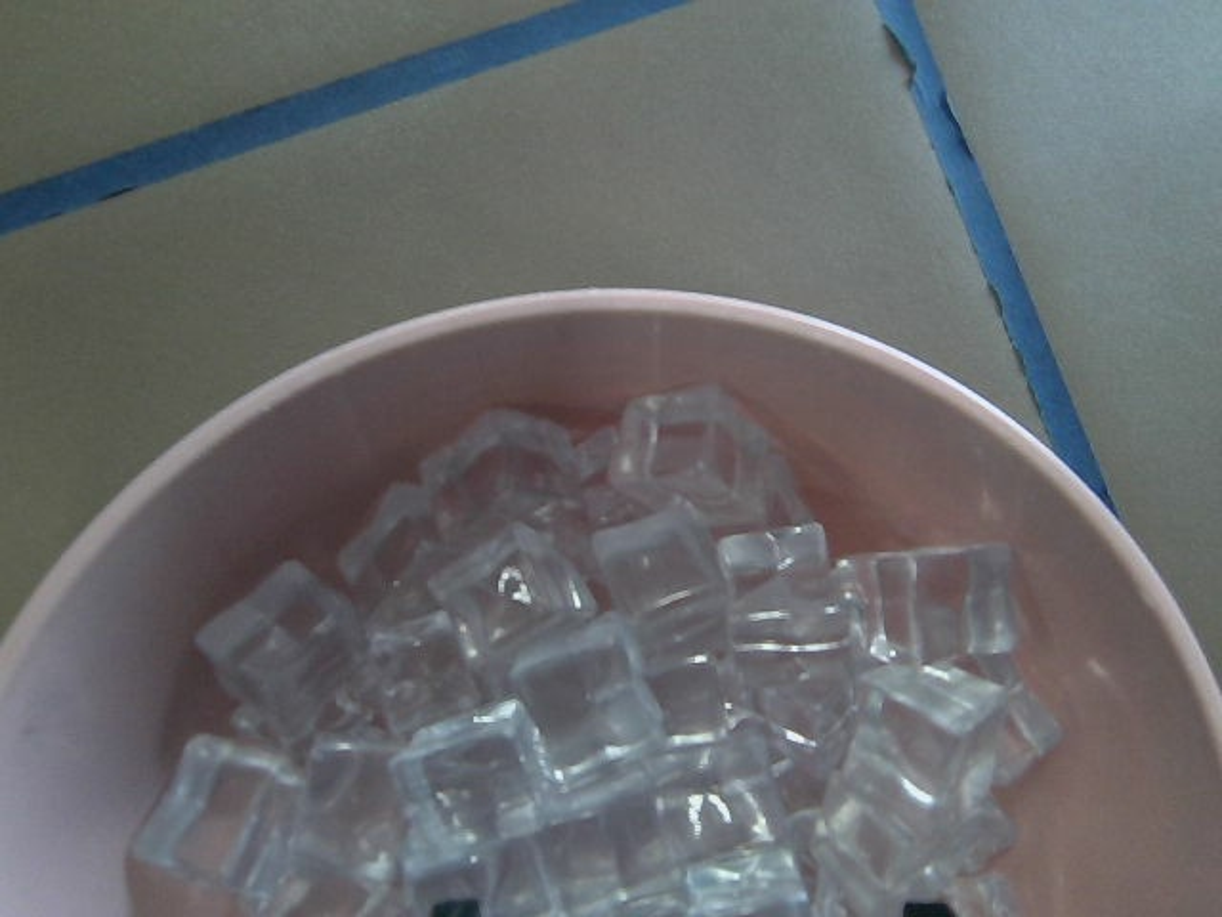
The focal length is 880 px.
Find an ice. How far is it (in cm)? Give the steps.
Location: (218, 830)
Edges: (165, 794), (288, 836)
Apparent size = √((288 − 165)² + (836 − 794)²) = 130 px
Physical size ≈ 2.6 cm
Distance = focal length × physical size ÷ apparent size = 880 × 2.6 ÷ 130 = 17.6 cm
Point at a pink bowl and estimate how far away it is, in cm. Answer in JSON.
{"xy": [905, 459], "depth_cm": 15.9}
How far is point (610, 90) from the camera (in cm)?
23.6
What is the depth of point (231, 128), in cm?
22.6
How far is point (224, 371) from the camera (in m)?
0.22
